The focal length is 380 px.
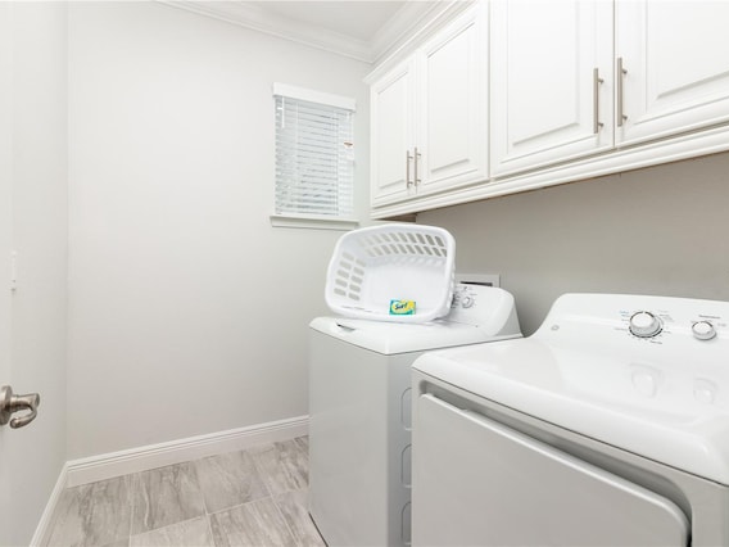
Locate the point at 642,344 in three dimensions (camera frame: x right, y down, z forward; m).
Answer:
(0.73, 0.19, 0.99)

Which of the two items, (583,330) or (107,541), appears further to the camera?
(107,541)

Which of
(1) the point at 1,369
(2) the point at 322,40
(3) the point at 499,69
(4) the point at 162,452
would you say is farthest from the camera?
(2) the point at 322,40

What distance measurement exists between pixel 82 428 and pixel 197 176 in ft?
4.87

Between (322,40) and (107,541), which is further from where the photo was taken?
(322,40)

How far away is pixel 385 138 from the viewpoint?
2.03 metres

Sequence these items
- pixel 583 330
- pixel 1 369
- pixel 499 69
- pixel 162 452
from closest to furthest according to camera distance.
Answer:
pixel 1 369
pixel 583 330
pixel 499 69
pixel 162 452

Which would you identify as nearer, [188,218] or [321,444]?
[321,444]

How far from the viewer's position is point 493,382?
78 centimetres

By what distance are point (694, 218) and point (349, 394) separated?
1229mm

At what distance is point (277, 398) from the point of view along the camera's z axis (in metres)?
2.48

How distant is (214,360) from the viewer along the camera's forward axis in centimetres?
229

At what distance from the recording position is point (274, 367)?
2463mm

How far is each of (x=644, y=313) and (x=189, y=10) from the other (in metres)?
2.68

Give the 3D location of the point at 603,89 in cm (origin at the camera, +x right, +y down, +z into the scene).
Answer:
(67, -52, 106)

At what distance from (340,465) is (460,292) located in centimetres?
82

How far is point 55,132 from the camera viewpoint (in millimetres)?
1689

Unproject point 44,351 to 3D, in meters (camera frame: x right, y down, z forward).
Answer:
(-1.29, 0.31, 1.53)

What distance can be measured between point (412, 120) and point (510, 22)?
0.59 m

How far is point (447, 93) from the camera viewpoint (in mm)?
1605

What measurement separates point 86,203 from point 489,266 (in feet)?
6.88

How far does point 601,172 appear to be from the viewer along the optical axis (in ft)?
3.56

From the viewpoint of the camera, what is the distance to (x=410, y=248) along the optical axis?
1720 mm
